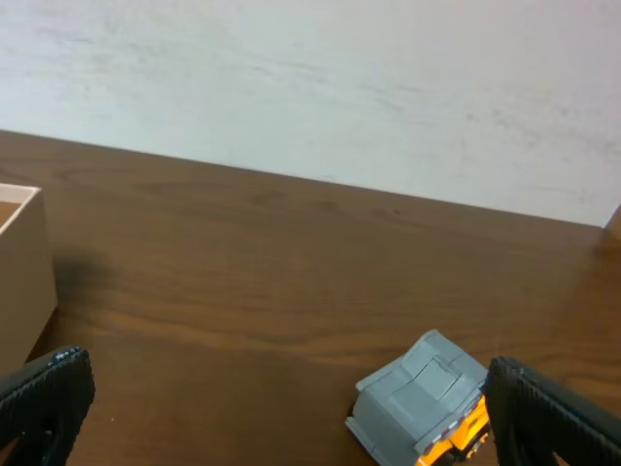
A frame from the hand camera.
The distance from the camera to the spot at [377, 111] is 57.6 cm.
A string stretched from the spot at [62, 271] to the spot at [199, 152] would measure 28.8 cm.
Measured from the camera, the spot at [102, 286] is 34.9 cm away.
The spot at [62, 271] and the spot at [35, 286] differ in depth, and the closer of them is the spot at [35, 286].
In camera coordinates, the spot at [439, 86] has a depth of 56.2 cm.
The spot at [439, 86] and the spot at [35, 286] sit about 51.3 cm from each other.
